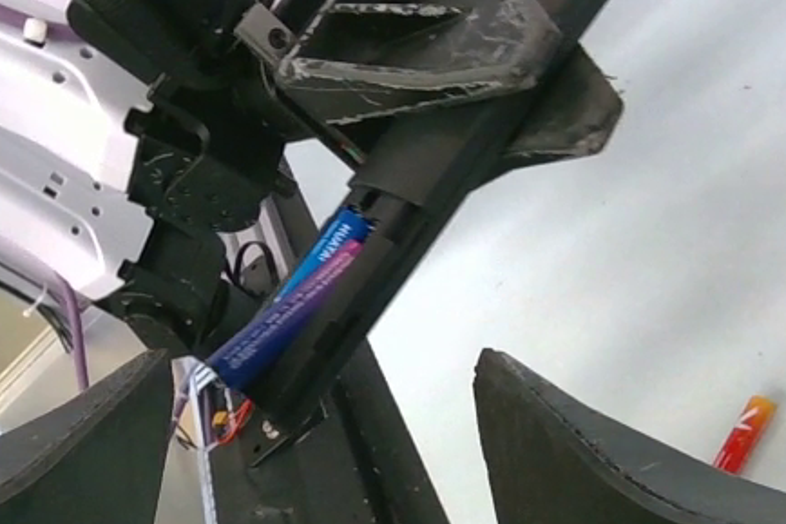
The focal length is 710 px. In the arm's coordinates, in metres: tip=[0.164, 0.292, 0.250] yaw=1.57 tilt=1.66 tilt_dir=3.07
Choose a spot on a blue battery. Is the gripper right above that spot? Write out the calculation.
Blue battery: pixel (350, 225)
Going straight down, the gripper lands at: (322, 363)
Error right in the picture ~ 0.012 m
Error up in the picture ~ 0.032 m
Picture right, in the arm's axes = (cos(yaw), sin(yaw)) = (cos(1.57), sin(1.57)) = (0.001, 1.000)
Picture up, in the arm's axes = (-sin(yaw), cos(yaw)) = (-1.000, 0.001)
Move = error right * picture right + error up * picture up = 0.012 * (0.001, 1.000) + 0.032 * (-1.000, 0.001) = (-0.032, 0.012) m
Target = tip + move = (0.164, 0.292) + (-0.032, 0.012) = (0.132, 0.304) m
Length of the move = sqrt((-0.032)**2 + 0.012**2) = 0.034 m
Lined up (within 0.02 m)? 0.034 >= 0.02, so no
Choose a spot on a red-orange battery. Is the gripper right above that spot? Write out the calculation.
Red-orange battery: pixel (757, 416)
Going straight down, the gripper lands at: (322, 363)
Error right in the picture ~ 0.058 m
Error up in the picture ~ 0.078 m (measured in the arm's xy plane; from this camera angle, the point appears below the landing spot)
Picture right, in the arm's axes = (cos(yaw), sin(yaw)) = (cos(1.57), sin(1.57)) = (0.001, 1.000)
Picture up, in the arm's axes = (-sin(yaw), cos(yaw)) = (-1.000, 0.001)
Move = error right * picture right + error up * picture up = 0.058 * (0.001, 1.000) + 0.078 * (-1.000, 0.001) = (-0.078, 0.058) m
Target = tip + move = (0.164, 0.292) + (-0.078, 0.058) = (0.086, 0.350) m
Length of the move = sqrt((-0.078)**2 + 0.058**2) = 0.097 m
Lined up (within 0.02 m)? 0.097 >= 0.02, so no
